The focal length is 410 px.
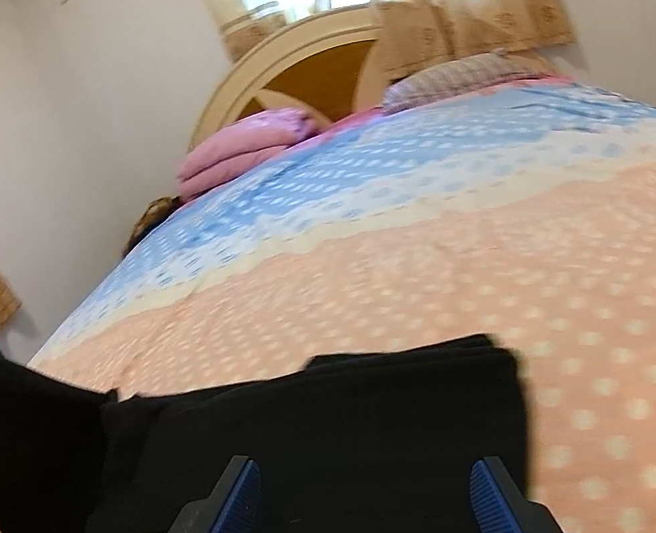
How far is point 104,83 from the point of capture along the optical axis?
1996 millimetres

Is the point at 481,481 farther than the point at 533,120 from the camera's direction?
No

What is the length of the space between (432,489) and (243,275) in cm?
41.0

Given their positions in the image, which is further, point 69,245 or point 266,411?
point 69,245

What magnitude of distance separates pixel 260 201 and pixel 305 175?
12.5cm

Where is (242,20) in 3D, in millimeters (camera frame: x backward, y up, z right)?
(-1723, 1230, -431)

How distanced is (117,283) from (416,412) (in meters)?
1.039

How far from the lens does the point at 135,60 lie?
191.6 centimetres

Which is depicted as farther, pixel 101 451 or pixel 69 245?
pixel 69 245

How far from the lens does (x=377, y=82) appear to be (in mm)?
1742

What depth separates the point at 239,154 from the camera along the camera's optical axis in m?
1.599

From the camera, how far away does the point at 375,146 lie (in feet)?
3.067

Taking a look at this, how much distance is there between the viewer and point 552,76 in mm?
1306

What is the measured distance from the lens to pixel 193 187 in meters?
1.699

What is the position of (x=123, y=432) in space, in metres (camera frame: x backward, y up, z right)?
(-0.252, -0.111, -0.152)

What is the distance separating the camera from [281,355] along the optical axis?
289mm

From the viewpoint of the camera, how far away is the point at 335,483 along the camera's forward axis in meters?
0.159

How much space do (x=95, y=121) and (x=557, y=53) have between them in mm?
2480

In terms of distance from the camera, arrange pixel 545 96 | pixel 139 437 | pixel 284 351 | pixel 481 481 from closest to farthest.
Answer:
pixel 481 481 → pixel 139 437 → pixel 284 351 → pixel 545 96

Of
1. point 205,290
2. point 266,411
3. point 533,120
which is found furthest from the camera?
point 533,120

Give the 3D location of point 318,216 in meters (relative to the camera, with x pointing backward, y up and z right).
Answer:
(-0.598, 0.074, -0.015)

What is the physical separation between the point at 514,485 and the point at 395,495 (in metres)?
0.073

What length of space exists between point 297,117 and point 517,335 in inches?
63.48
